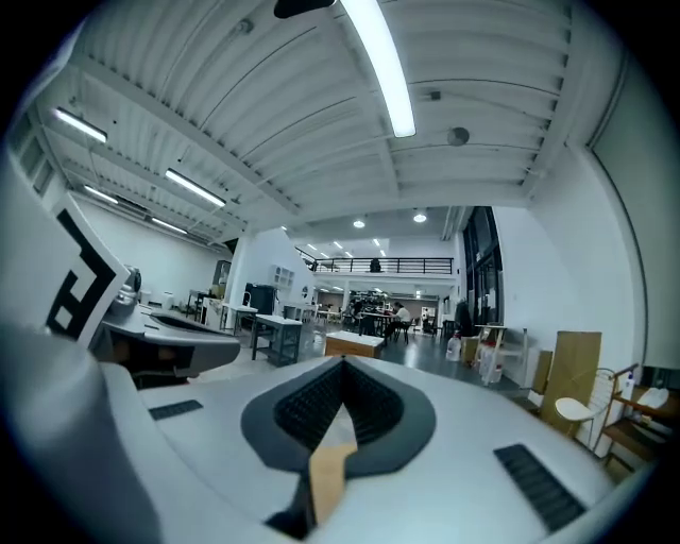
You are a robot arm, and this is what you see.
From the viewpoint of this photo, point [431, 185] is 1.96 m away.
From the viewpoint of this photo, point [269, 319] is 2.29 m away.
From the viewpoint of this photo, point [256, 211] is 3.19 m away.
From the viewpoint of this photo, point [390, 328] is 4.55 m away.
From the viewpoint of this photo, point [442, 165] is 1.60 m away.
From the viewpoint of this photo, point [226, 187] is 2.38 m away.
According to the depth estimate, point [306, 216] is 2.90 m from the camera.
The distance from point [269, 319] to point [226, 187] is 2.52 m.
